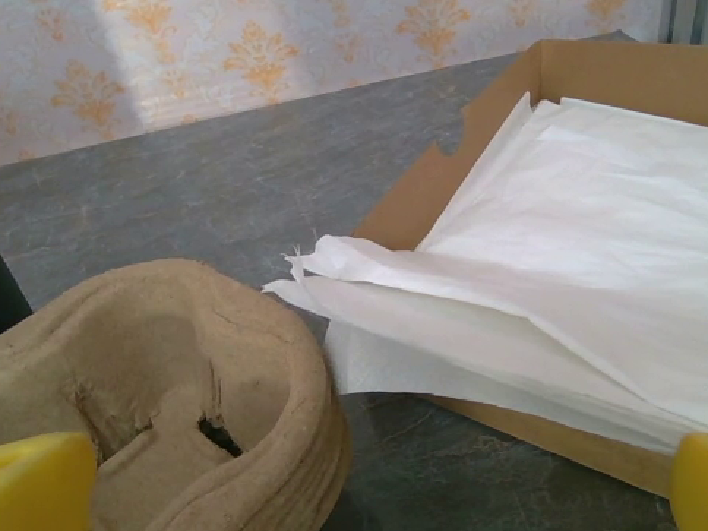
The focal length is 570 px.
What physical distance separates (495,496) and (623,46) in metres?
0.241

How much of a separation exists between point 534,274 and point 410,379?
98 millimetres

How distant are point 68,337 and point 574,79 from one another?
0.286 metres

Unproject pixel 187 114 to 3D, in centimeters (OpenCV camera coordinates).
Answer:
(-13.9, -12.7, 48.3)

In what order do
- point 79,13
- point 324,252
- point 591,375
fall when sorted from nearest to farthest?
point 591,375 < point 324,252 < point 79,13

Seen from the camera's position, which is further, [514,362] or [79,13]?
[79,13]

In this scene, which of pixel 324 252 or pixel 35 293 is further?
pixel 35 293

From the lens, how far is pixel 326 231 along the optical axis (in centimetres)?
31.7

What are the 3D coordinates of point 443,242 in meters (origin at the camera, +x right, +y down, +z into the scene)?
(0.039, -0.010, 0.245)

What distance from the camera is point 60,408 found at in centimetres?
17.2

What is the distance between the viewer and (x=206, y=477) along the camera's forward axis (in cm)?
13.0

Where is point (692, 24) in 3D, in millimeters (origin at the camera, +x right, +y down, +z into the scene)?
(271, -193, 435)

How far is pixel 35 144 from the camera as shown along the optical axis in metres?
0.489

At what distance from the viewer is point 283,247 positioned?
314 millimetres

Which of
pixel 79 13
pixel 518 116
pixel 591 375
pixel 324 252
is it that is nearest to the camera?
pixel 591 375

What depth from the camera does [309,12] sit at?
441 millimetres

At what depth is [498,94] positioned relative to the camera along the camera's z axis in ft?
0.962

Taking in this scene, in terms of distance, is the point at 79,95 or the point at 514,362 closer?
the point at 514,362

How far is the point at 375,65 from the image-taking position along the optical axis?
0.469 m

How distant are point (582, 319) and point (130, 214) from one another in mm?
303

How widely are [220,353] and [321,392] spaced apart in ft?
0.136

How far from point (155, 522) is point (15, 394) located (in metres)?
0.071

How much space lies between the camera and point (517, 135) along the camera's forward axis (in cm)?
30.2
